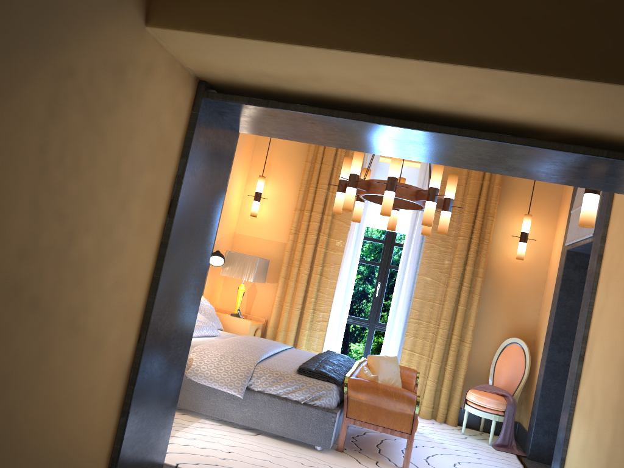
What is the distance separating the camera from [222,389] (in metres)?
4.32

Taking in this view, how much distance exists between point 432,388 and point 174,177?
14.9 ft

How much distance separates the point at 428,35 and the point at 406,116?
0.66 metres

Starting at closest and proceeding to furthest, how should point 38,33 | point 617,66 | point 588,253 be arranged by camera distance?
1. point 38,33
2. point 617,66
3. point 588,253

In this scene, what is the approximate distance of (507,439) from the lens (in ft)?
18.6

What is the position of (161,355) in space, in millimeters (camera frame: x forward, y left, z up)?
(2878, 803, -587)

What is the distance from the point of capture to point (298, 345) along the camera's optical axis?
661 centimetres

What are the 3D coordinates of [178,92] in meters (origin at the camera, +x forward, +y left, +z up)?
(2.59, 0.64, 0.73)

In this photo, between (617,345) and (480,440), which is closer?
(617,345)

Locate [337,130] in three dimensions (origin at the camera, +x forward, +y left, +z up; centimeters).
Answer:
(282, -13, 60)

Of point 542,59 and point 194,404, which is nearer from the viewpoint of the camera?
point 542,59

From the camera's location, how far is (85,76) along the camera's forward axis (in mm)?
1928

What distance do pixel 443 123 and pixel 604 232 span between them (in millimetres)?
2668

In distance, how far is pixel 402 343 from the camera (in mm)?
6523

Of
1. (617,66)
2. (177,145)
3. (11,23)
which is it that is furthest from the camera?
(177,145)

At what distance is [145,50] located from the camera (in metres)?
2.26

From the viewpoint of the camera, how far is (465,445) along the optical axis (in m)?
5.44

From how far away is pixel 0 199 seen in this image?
1665mm

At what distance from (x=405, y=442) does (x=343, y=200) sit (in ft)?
7.66

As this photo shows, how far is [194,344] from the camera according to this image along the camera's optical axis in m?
4.79

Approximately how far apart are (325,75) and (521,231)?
4.59 m

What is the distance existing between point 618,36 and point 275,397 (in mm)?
3412

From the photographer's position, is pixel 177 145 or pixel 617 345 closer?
pixel 177 145
